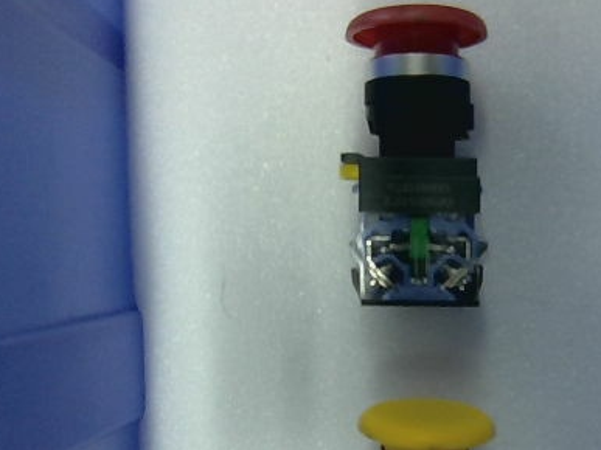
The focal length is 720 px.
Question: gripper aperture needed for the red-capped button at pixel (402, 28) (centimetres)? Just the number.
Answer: 1.1

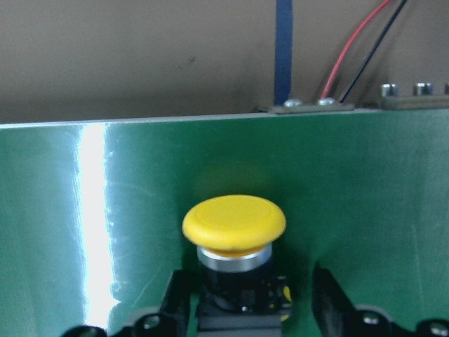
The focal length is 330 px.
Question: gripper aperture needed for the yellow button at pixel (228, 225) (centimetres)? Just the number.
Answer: 4.0

